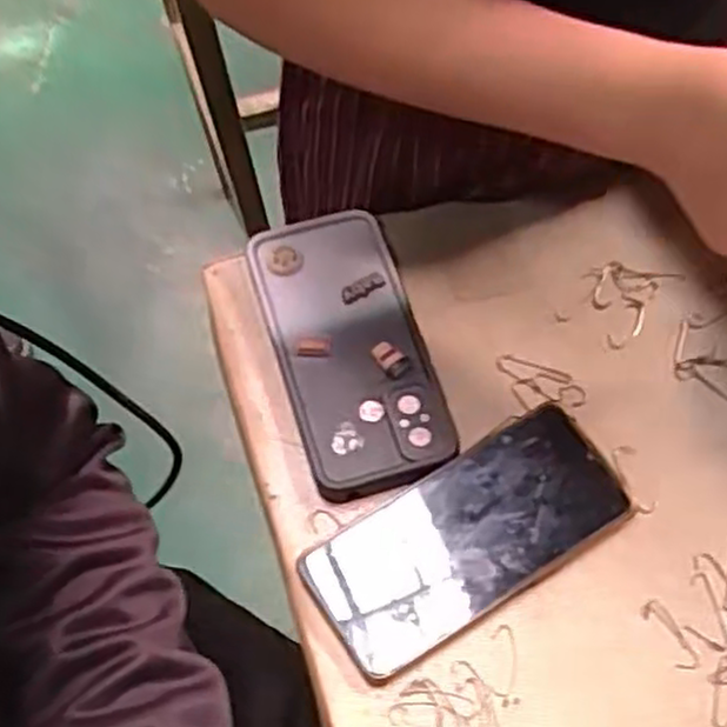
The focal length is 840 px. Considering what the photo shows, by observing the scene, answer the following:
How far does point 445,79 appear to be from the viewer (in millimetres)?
406

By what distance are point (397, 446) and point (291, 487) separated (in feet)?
0.20

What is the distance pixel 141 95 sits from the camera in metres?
1.74

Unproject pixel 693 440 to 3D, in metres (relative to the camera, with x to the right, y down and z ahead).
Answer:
(0.185, 0.043, 0.455)

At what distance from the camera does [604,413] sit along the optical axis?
0.47 metres

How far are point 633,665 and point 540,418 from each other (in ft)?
0.46

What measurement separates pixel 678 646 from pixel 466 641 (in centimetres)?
10.9

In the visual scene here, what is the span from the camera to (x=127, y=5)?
1.81 m

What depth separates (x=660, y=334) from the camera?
1.619ft

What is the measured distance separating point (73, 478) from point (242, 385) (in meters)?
0.15

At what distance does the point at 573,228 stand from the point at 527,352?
0.305ft

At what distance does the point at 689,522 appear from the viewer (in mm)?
429

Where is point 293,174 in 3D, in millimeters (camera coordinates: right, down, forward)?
(-40, -113, 585)

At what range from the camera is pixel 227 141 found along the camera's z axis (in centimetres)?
97.3

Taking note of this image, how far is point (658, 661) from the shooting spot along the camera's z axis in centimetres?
39.2

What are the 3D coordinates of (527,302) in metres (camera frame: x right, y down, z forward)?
(0.100, -0.032, 0.509)

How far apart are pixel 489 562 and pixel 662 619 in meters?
0.10

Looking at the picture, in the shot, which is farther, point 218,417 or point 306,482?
point 218,417

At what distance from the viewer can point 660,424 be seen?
1.512ft
